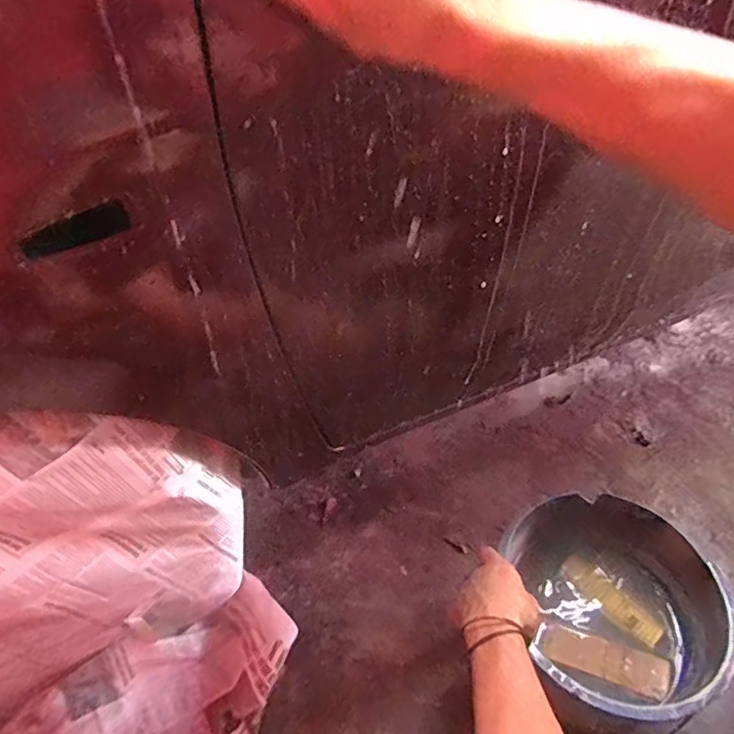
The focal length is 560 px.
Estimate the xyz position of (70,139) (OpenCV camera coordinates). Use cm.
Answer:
(-19.1, -14.6, 36.0)

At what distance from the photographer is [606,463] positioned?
102.9cm

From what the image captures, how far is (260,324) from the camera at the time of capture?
50.8 cm

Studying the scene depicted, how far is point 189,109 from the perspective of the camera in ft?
1.225

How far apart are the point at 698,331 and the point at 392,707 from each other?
100.6cm

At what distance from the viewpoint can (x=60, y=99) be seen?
1.135 feet

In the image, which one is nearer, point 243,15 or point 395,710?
point 243,15

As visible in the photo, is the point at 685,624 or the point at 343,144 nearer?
the point at 343,144

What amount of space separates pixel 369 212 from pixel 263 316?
130mm

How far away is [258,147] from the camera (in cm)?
40.9

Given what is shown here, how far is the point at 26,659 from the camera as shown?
2.227ft

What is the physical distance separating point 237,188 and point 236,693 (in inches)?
25.98

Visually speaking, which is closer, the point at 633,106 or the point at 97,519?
the point at 633,106

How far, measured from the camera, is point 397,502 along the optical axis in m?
0.992

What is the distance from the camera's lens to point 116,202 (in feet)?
1.279

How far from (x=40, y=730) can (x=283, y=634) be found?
0.307 metres

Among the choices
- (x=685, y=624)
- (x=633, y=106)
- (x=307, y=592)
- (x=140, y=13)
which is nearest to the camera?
(x=633, y=106)

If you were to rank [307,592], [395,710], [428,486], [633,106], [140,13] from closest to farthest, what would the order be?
[633,106]
[140,13]
[395,710]
[307,592]
[428,486]

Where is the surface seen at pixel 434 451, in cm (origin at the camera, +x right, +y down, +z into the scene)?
(13.0, 16.5, 108.7)

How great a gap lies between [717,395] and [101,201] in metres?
1.155

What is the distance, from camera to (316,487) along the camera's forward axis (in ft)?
3.482

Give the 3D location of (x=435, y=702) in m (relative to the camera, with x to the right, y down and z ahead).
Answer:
(0.093, 0.454, 0.757)

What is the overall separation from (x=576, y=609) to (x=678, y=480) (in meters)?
0.411
